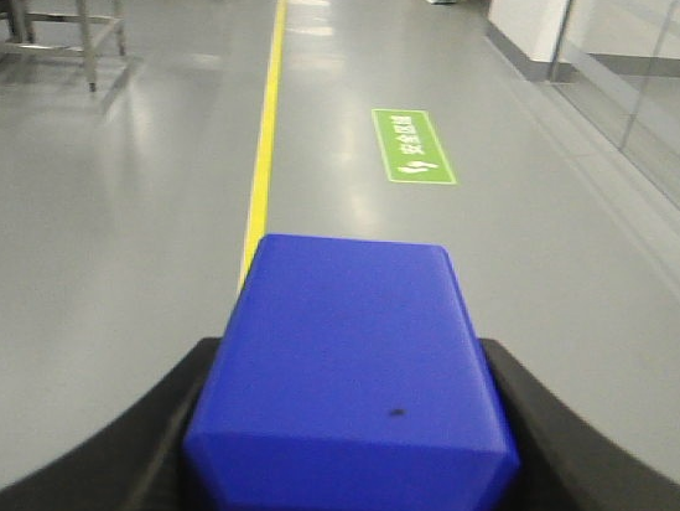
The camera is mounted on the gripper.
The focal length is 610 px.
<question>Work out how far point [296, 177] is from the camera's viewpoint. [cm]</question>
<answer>228.2</answer>
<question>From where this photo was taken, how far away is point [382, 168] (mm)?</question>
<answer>2405</answer>
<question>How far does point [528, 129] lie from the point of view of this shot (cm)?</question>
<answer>285.6</answer>
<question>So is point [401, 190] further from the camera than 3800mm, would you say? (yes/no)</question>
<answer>no</answer>
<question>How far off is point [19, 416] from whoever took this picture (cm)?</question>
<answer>132.1</answer>
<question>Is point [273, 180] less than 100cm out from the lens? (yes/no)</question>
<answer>no</answer>
